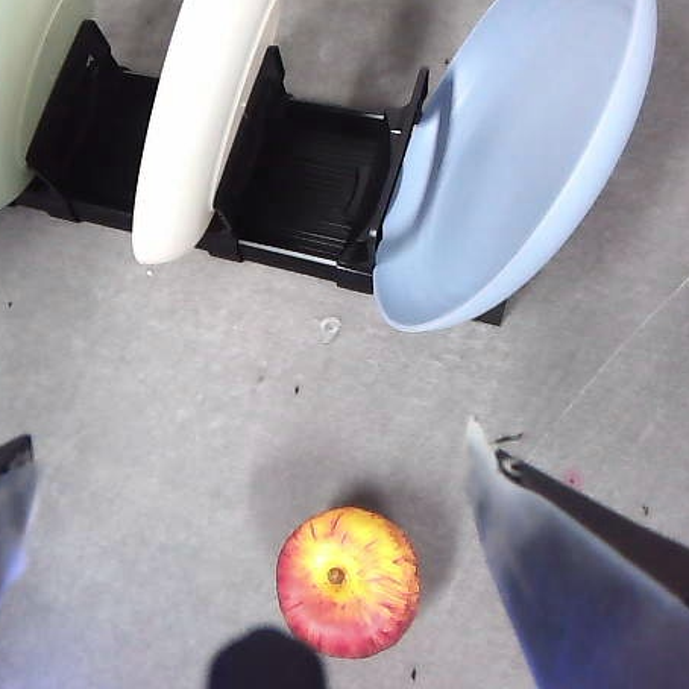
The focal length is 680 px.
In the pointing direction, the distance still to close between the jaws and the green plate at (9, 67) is 10.2 inches.
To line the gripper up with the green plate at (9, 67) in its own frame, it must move 2.6 inches up.
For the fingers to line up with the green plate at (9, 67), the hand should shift 4.9 inches left.
